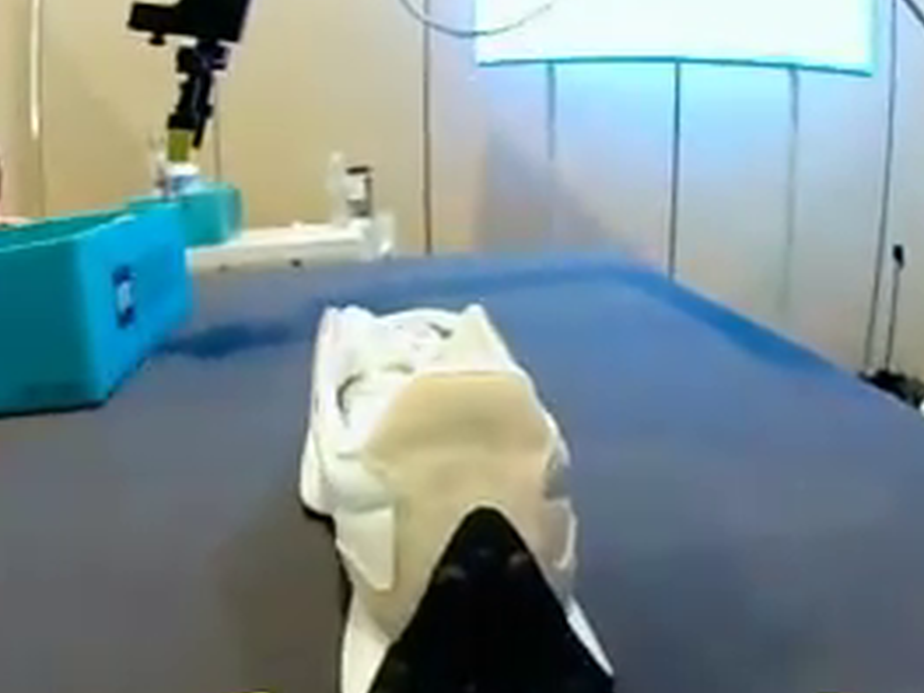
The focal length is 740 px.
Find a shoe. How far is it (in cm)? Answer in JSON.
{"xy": [435, 505], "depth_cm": 20.2}
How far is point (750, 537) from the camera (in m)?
0.36
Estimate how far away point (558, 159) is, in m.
2.31
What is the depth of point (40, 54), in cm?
212.9
